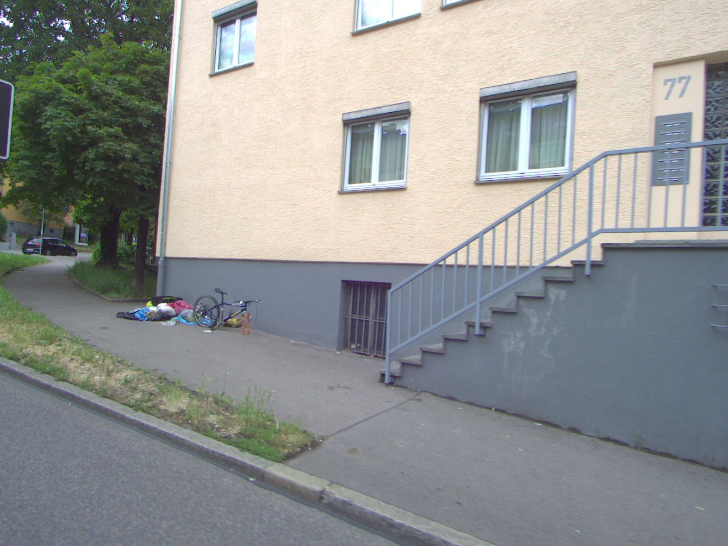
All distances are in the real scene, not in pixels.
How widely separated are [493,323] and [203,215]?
7098 millimetres

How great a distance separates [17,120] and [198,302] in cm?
670

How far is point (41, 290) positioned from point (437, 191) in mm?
11551

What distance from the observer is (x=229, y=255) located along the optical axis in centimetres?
940

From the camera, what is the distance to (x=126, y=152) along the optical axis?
1027 cm

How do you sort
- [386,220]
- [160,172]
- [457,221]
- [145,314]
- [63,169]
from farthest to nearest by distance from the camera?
1. [160,172]
2. [63,169]
3. [145,314]
4. [386,220]
5. [457,221]

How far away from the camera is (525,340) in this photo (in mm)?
5137

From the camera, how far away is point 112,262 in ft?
67.5

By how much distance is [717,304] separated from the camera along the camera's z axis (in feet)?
14.0

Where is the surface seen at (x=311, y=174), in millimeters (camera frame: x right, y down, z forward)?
(-977, -1762, 8443)

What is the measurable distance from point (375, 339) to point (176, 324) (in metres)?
4.04

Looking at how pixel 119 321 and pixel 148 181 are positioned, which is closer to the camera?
pixel 119 321

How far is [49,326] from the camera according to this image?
7122 mm

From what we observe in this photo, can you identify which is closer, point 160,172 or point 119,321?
point 119,321

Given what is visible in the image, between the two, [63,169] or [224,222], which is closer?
[224,222]

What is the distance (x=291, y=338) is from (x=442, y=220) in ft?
11.6

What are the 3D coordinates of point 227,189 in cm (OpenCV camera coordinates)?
(-290, -170, 957)

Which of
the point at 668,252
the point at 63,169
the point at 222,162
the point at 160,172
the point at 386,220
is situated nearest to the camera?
the point at 668,252

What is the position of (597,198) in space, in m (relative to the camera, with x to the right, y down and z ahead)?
(2.99, -0.91, 5.80)

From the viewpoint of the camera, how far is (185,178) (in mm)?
10333

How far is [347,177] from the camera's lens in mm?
8174

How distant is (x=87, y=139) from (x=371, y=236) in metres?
7.46

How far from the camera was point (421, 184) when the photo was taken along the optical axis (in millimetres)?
7285
